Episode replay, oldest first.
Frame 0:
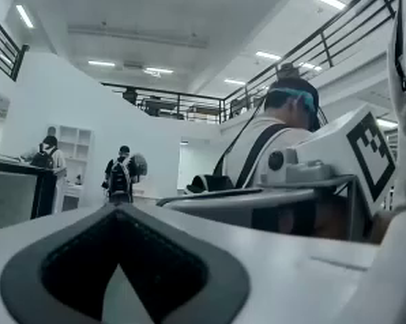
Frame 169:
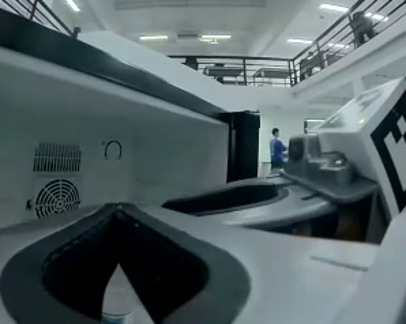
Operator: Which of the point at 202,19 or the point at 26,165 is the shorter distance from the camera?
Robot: The point at 26,165
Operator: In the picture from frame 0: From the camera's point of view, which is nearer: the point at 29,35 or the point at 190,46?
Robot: The point at 29,35
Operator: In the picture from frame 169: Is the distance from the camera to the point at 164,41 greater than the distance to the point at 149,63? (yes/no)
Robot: Yes
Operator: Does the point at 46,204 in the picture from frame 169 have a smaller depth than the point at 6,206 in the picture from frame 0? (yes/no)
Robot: Yes
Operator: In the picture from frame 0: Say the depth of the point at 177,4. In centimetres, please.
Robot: Approximately 453 centimetres
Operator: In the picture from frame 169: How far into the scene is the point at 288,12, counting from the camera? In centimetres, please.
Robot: Approximately 584 centimetres
